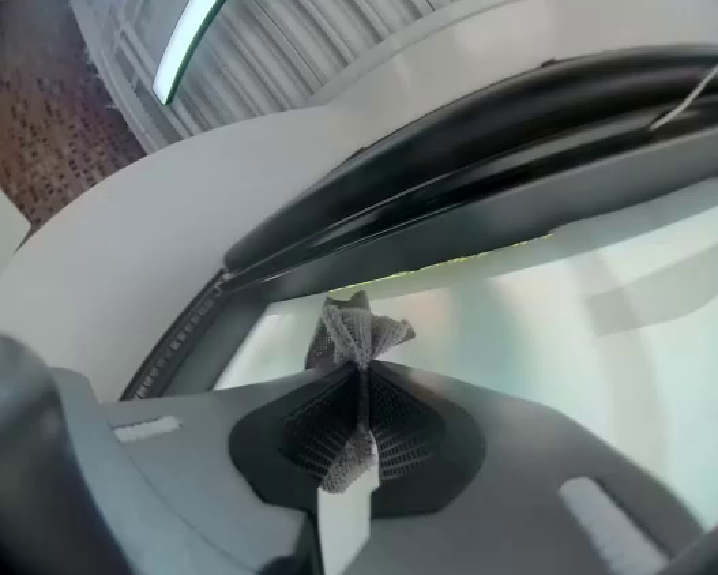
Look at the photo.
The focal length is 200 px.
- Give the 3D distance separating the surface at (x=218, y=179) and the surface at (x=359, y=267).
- About 437 millimetres.
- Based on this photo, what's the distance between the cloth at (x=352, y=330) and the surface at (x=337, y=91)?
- Straight line: 1332 millimetres.
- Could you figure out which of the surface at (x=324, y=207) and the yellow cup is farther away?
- I'd need a view that shows the yellow cup, and this one doesn't.
